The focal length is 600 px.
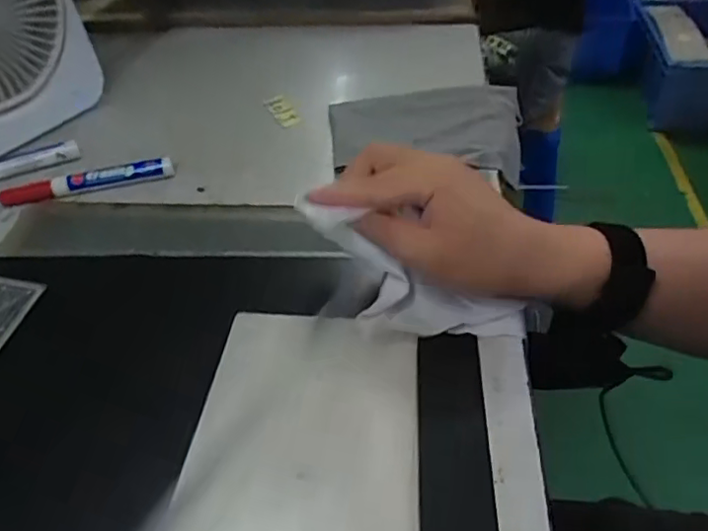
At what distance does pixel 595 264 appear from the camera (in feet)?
1.15

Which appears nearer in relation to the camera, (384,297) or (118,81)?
(384,297)

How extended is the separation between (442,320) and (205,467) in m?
0.17

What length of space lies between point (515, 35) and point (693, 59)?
1.72 metres

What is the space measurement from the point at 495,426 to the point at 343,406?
8.2 centimetres

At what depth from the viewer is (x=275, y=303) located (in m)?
0.47

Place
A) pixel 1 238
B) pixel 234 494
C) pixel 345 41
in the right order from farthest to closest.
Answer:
pixel 345 41
pixel 1 238
pixel 234 494

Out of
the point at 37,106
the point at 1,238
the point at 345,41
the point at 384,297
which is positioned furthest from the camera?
the point at 345,41

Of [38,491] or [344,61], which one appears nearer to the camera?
[38,491]

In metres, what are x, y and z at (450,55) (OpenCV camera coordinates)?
(0.120, -0.261, 0.746)

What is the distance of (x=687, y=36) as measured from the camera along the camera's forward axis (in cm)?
248.8

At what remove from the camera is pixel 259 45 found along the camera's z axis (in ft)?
2.58

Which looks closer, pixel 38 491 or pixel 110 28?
pixel 38 491

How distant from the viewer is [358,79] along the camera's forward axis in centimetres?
80.1

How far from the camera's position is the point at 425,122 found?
0.54 m

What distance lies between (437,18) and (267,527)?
24.69 inches

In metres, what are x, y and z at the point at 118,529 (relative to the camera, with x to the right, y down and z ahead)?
(-0.231, 0.260, 0.576)

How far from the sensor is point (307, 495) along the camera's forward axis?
29.1cm

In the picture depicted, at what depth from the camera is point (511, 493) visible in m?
0.29

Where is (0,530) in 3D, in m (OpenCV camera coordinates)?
(-0.333, 0.250, 0.547)

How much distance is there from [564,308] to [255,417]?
0.20m

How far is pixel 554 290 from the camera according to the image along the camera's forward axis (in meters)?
0.36

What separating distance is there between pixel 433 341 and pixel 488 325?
36 millimetres
